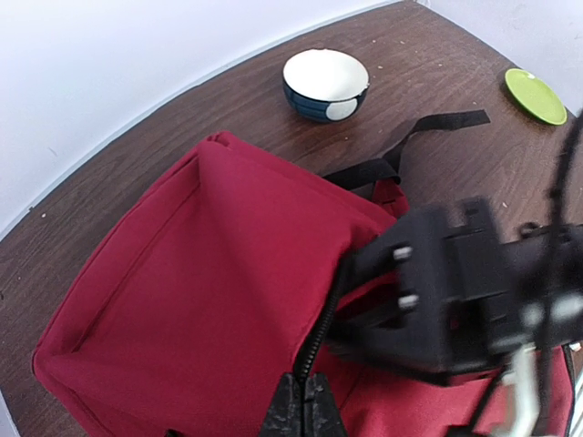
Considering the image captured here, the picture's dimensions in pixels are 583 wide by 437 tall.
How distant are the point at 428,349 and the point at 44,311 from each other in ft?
1.405

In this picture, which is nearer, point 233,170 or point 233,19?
point 233,170

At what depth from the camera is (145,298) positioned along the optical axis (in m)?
0.223

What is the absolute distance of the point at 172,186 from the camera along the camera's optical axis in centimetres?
24.9

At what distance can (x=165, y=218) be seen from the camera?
0.249 m

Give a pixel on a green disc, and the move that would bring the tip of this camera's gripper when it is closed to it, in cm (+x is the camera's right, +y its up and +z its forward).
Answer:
[535,96], offset (46.7, 31.4, 35.1)

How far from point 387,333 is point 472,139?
40.4 cm

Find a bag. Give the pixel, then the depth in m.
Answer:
(182, 300), 0.216 m

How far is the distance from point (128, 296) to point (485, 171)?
45.4 centimetres

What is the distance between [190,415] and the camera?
0.527 ft

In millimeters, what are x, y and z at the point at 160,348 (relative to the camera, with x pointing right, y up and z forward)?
(-101, -88, 197)

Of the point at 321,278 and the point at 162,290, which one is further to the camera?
the point at 162,290

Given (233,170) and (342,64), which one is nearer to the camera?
(233,170)

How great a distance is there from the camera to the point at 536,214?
350 millimetres

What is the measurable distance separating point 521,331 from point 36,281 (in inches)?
19.23

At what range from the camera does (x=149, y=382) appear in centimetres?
17.6

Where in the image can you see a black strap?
(437, 123)

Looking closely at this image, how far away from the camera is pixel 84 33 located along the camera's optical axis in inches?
10.55

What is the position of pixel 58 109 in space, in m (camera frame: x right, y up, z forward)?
(-0.335, 0.165, 0.315)

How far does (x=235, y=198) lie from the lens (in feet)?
0.620
